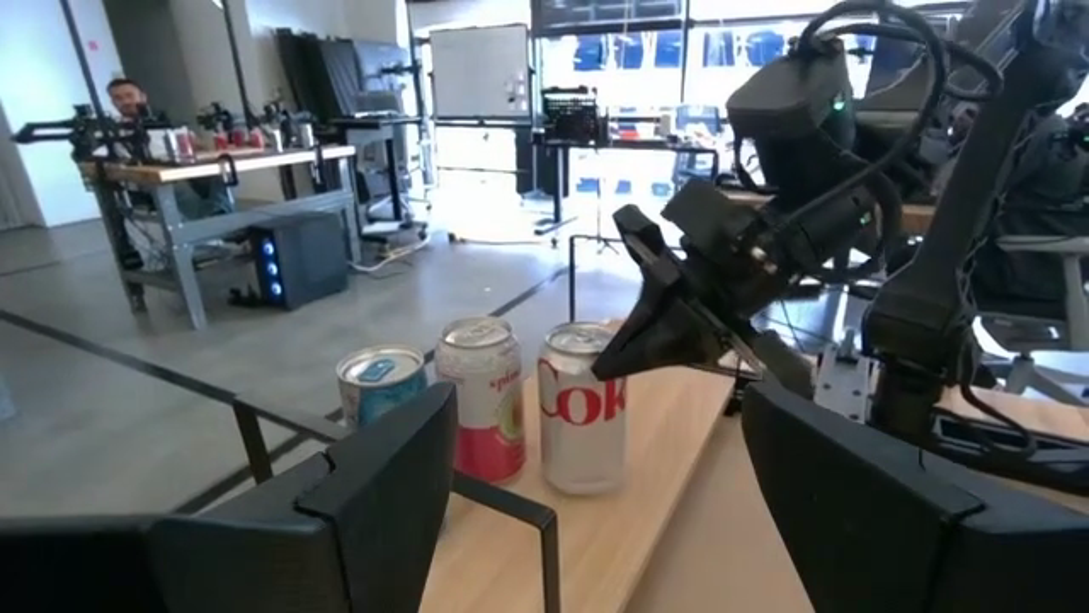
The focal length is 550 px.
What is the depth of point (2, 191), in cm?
444.9
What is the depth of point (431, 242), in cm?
460.3
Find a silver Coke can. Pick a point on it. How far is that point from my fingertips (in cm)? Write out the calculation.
Where the fingertips would meet: pixel (600, 408), depth ~ 11.0 cm
Silver Coke can: pixel (586, 409), depth ~ 37.6 cm
Ahead = object depth - fingertip depth = 37.6 - 11.0 = 26.6 cm
Right of the fingertips ~ 1.5 cm
Down from the fingertips ~ 4.7 cm
Distance = sqrt(ahead**2 + right**2 + down**2) = sqrt(26.6**2 + 1.5**2 + 4.7**2) = 27.1 cm
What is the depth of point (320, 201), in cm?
368.6
